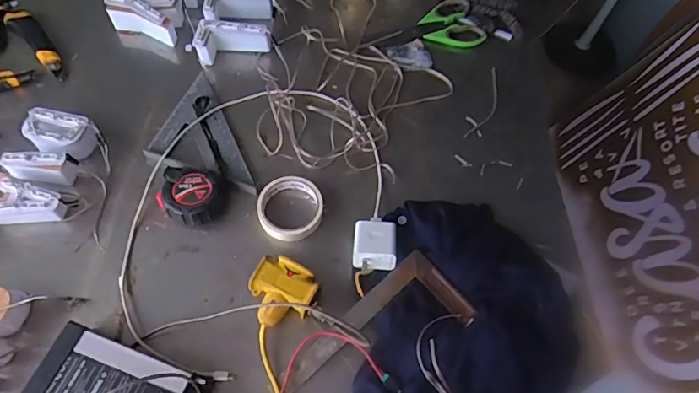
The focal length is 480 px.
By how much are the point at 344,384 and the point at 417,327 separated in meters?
0.113

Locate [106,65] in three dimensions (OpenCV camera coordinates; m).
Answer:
(-0.404, -0.218, 0.804)

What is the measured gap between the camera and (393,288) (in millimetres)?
614

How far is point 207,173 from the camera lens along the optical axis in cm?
70.2

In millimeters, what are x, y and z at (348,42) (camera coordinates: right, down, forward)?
(-2, -278, 874)

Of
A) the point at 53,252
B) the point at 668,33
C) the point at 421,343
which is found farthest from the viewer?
the point at 668,33

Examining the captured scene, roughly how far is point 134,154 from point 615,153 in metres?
1.428

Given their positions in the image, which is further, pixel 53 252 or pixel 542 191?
pixel 542 191

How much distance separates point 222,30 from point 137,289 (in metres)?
0.440

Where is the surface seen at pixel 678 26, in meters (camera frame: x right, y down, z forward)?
(1.099, -0.568, 1.616)

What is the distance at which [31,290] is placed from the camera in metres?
0.620

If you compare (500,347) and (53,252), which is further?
(53,252)

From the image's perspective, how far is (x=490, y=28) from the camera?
2.986 feet

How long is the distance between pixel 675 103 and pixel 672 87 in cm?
10.3

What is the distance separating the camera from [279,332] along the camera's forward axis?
0.604 m

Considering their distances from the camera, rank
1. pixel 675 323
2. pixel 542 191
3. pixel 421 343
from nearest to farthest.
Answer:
pixel 421 343 → pixel 542 191 → pixel 675 323

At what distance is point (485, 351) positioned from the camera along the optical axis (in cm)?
58.3

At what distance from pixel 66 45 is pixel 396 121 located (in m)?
0.565

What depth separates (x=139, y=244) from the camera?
662mm

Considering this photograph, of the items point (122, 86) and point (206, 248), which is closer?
point (206, 248)

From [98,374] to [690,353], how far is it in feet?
4.525

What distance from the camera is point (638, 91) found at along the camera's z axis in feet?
5.258

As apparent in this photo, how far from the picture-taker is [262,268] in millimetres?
613
